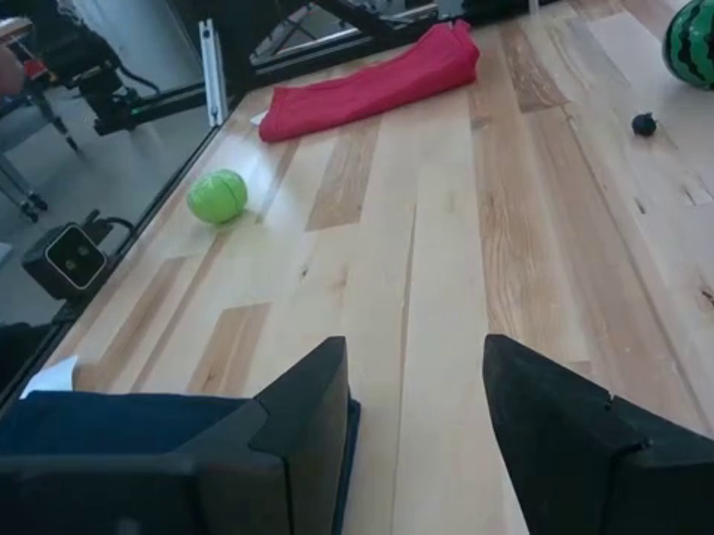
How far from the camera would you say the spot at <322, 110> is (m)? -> ~0.53 metres
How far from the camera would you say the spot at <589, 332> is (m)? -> ~0.23 metres
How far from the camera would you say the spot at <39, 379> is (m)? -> ~0.33 metres
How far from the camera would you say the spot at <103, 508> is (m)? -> ~0.04 metres
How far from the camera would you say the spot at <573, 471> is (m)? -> ~0.07 metres
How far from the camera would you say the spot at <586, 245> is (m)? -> ~0.27 metres
